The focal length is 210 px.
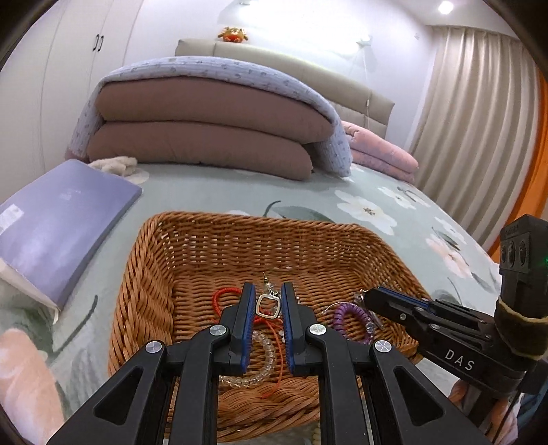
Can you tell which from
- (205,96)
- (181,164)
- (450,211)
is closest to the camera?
(205,96)

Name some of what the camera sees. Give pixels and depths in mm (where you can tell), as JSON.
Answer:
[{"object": "purple book", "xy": [62, 212]}, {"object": "purple coil tie", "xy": [340, 316]}, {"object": "clear bead bracelet", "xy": [264, 356]}, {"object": "wicker basket", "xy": [192, 236], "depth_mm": 202}, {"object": "red cord", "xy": [223, 295]}, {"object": "gold square earring", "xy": [266, 305], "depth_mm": 190}]

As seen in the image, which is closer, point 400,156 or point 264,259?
point 264,259

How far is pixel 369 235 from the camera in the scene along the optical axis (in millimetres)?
269

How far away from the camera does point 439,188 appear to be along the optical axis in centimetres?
144.8

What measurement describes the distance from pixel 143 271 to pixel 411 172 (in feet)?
5.22

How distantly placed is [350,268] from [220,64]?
50.3cm

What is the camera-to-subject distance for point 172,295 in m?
0.18

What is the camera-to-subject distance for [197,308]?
177mm

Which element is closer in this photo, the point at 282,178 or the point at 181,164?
the point at 181,164

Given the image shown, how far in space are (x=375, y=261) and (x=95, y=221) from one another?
0.38 meters

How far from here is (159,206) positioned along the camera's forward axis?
1.016 feet

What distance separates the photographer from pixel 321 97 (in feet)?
1.55

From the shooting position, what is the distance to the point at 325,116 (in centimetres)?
51.3

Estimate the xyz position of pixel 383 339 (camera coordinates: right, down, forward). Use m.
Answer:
(0.125, 0.115, 0.188)

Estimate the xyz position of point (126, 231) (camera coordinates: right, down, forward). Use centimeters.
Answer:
(-19.7, -0.4, 24.4)

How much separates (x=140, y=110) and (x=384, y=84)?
6.947 ft

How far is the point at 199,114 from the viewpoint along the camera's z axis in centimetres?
41.1
